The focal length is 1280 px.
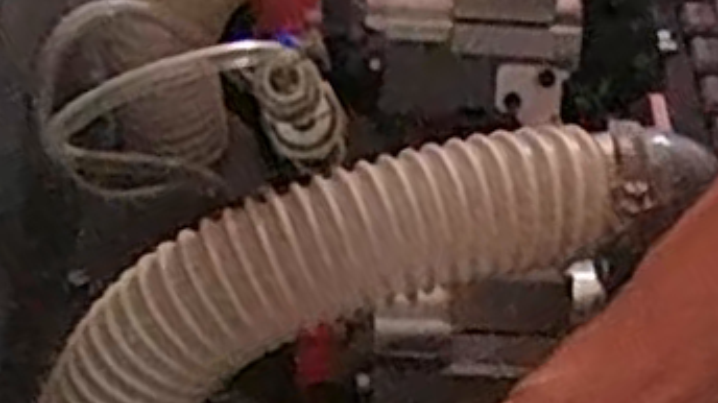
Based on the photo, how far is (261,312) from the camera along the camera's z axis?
458 millimetres

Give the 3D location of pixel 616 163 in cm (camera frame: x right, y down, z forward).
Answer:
(9.6, -1.4, 47.4)

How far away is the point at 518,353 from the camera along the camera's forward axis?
1.786ft

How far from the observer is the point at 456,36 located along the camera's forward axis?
63.8cm

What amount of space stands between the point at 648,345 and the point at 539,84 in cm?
24.4

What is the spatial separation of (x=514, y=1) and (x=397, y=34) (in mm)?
62

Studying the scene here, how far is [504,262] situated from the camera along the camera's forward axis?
1.528 ft

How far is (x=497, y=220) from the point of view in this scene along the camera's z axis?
1.512 feet

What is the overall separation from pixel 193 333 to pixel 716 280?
0.18 meters

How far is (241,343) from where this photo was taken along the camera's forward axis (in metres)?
0.46

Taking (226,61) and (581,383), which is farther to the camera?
(226,61)

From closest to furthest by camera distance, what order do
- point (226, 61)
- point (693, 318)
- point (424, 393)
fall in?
point (693, 318) → point (226, 61) → point (424, 393)

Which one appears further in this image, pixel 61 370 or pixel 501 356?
pixel 501 356

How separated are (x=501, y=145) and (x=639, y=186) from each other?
0.05 m

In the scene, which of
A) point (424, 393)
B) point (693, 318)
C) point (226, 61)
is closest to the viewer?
point (693, 318)

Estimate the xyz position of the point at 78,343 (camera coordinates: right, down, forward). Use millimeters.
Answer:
(-103, 52, 477)

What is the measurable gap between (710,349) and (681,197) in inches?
3.50

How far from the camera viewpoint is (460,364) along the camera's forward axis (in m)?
0.54

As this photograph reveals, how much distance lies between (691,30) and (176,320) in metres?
0.45

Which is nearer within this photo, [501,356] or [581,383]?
[581,383]

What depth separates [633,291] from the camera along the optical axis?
411mm

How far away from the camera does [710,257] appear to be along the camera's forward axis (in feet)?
1.31

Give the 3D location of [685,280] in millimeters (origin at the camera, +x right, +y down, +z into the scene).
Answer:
(104, 25, 403)
